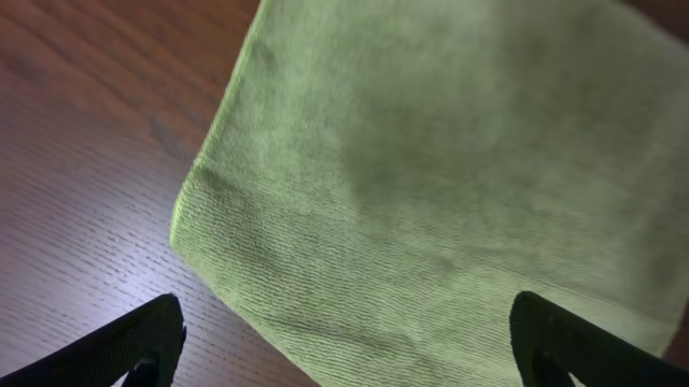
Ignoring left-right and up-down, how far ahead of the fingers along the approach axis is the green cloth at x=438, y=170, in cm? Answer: Approximately 11.9 cm.
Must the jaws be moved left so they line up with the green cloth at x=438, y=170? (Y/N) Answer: N
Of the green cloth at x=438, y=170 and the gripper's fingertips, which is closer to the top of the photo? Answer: The green cloth at x=438, y=170.
